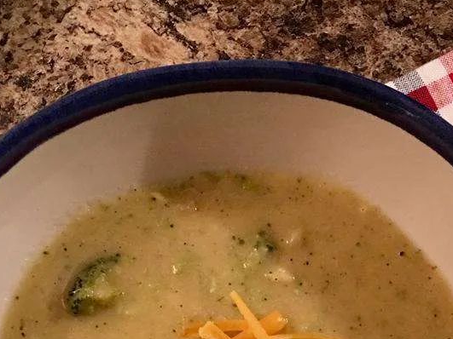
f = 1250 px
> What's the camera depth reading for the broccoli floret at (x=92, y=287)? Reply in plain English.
Measured from the camera, the broccoli floret at (x=92, y=287) is 34.9 cm away.
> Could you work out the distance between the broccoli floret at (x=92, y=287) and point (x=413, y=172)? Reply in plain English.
Taking depth into account, the broccoli floret at (x=92, y=287) and point (x=413, y=172) are 9.5 cm apart.
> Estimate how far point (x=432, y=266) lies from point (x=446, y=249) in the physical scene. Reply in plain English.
The Euclidean distance from point (x=446, y=249) to point (x=432, y=266) measures 0.7 cm.
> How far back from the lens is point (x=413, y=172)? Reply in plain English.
Seen from the camera, point (x=413, y=172) lies at a depth of 34.8 cm.
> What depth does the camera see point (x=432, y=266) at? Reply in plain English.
The depth of point (x=432, y=266) is 35.8 cm.
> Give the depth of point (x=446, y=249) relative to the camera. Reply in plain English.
Point (x=446, y=249) is at a depth of 35.4 cm.
